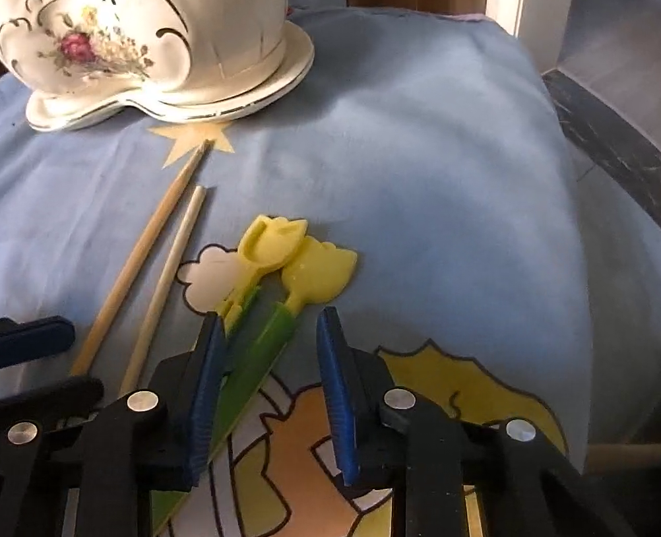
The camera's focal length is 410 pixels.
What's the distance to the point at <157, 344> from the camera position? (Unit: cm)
14 centimeters, roughly.
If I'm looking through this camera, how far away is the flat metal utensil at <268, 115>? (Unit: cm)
No flat metal utensil in view, so I can't say.
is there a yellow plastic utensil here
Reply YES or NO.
YES
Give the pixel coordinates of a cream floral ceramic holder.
<141, 20>
